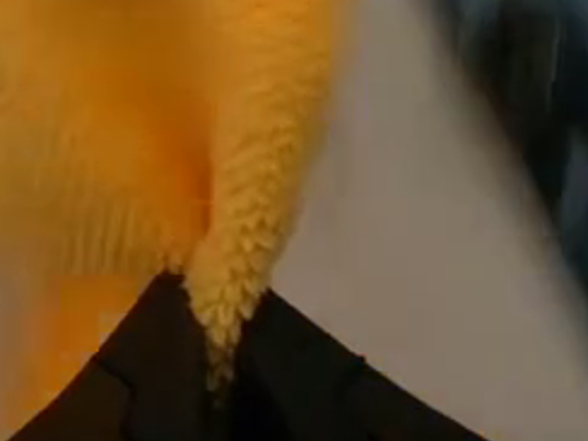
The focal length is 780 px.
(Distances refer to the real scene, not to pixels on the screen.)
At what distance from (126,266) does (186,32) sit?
0.033 m

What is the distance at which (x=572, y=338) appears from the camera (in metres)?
0.293

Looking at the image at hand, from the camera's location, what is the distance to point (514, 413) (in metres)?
0.276

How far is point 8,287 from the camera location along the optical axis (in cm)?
25.4

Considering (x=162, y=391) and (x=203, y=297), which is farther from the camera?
(x=203, y=297)

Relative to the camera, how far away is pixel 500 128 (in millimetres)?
328

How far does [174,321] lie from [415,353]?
20.2 centimetres

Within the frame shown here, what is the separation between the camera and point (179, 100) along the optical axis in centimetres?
10.5

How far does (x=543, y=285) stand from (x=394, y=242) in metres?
0.054

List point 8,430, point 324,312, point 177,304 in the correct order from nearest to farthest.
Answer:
1. point 177,304
2. point 8,430
3. point 324,312

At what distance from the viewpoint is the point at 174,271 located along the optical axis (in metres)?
0.102

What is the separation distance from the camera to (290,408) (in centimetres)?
7.0

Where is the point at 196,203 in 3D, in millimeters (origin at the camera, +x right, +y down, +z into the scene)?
(-13, -2, 105)

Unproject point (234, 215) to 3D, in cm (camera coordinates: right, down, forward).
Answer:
(-0.7, -0.1, 9.2)

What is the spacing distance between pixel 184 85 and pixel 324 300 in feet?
0.598

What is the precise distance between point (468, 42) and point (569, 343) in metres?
0.127

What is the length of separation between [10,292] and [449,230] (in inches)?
6.29

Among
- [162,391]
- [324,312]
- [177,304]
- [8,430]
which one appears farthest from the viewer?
[324,312]

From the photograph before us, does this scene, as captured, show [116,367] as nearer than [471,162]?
Yes

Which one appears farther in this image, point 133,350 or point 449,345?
point 449,345

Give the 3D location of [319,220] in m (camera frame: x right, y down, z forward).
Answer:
(0.008, 0.000, 0.292)

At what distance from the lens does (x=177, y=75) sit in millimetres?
104

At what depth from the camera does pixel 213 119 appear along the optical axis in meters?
0.100
